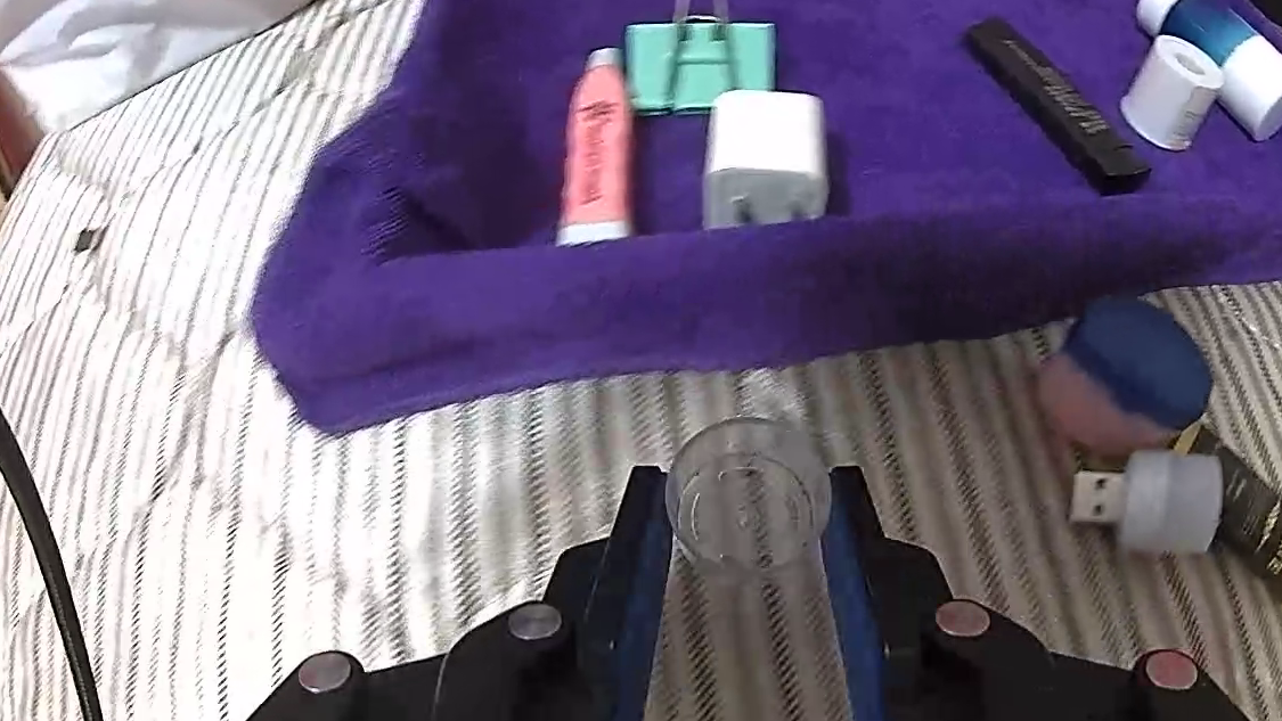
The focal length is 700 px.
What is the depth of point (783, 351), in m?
0.157
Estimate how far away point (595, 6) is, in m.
0.228
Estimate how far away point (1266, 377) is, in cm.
16.8
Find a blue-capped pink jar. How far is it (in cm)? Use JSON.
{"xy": [1132, 381], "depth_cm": 12.8}
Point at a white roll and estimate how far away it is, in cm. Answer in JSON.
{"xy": [1172, 92], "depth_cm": 19.8}
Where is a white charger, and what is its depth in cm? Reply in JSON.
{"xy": [764, 158], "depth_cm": 15.8}
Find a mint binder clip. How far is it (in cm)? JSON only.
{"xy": [701, 64], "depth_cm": 19.5}
